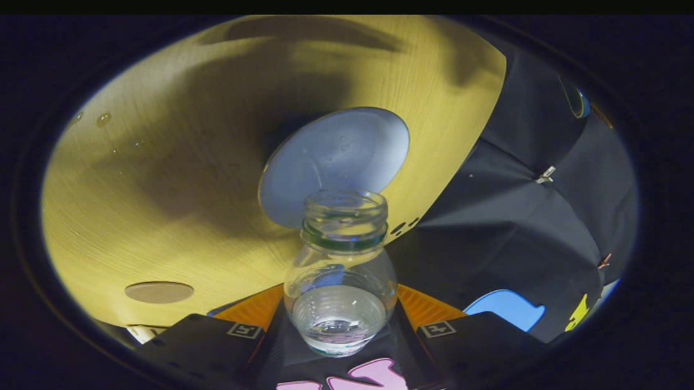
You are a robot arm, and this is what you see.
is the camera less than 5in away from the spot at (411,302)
Yes
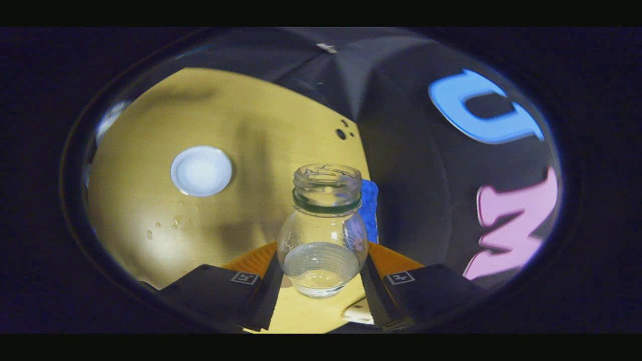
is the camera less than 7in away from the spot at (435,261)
No
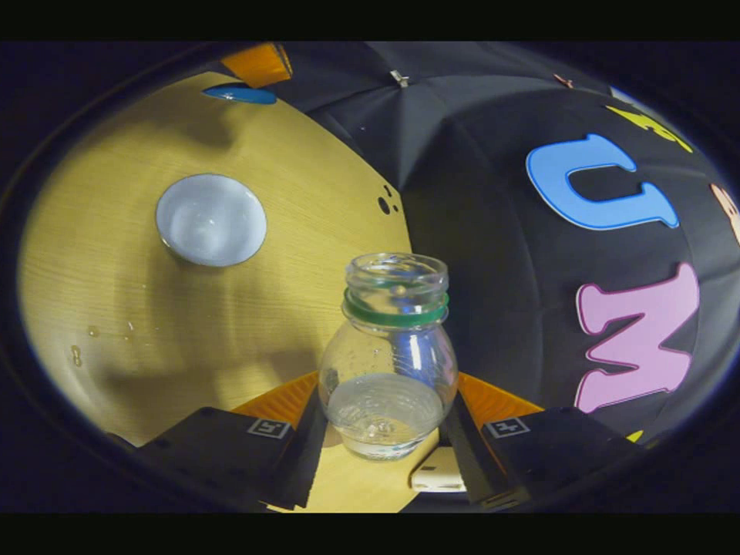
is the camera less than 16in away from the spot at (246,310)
Yes
